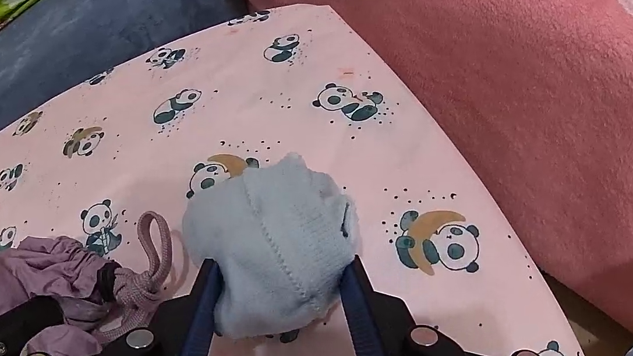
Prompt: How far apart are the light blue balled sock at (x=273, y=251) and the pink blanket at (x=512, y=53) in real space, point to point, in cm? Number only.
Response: 20.0

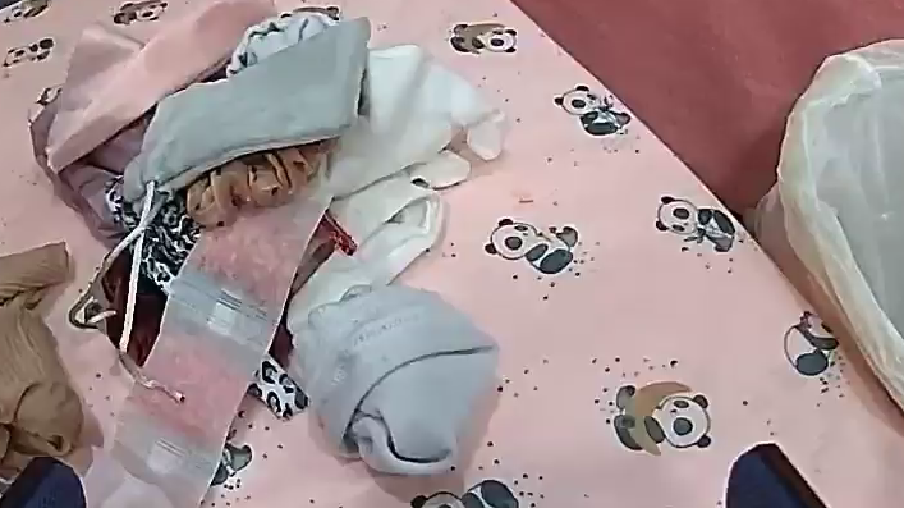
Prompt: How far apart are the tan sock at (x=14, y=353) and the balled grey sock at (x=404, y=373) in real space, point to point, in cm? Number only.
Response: 14.8

